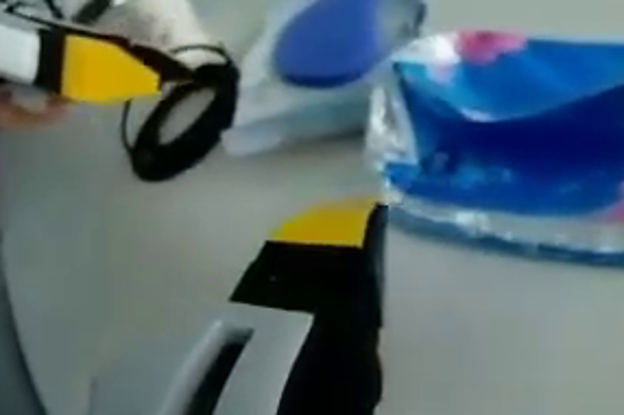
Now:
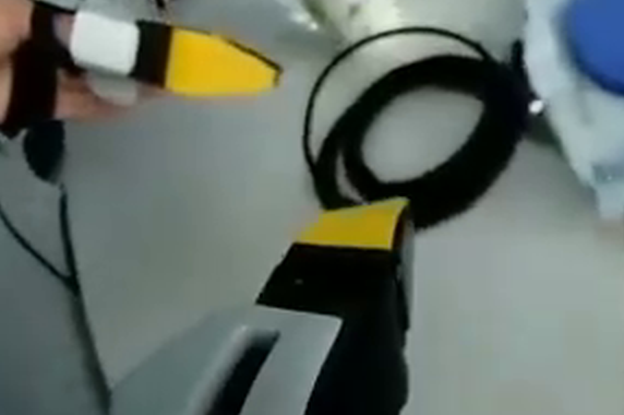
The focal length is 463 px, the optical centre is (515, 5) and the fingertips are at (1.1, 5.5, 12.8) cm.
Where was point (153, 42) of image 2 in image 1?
[51, 50]
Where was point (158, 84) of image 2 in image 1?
[57, 91]
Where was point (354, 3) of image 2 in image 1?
[166, 30]
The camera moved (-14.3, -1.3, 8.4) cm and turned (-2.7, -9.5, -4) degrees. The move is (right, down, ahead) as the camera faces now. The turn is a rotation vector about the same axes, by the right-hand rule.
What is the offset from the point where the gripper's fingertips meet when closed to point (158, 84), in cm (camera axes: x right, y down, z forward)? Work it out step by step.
Same point in image 1: (57, 91)
Lens distortion: too large to triangulate
Estimated depth ≈ 14.7 cm
Right of the camera ≈ -14.7 cm
Down from the camera ≈ 3.2 cm
Offset = (right, down, depth) - fingertips = (-14.7, 3.2, 14.7) - (1.1, 5.5, 12.8) = (-15.8, -2.3, 1.9) cm
Is that point where the fingertips would close? no
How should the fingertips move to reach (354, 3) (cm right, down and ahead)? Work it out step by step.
Same point in image 1: (166, 30)
Lens distortion: too large to triangulate
Estimated depth ≈ 27.5 cm
Right of the camera ≈ -10.0 cm
Down from the camera ≈ -0.2 cm
Offset = (right, down, depth) - fingertips = (-10.0, -0.2, 27.5) - (1.1, 5.5, 12.8) = (-11.1, -5.7, 14.7) cm
Is that point where the fingertips would close? no
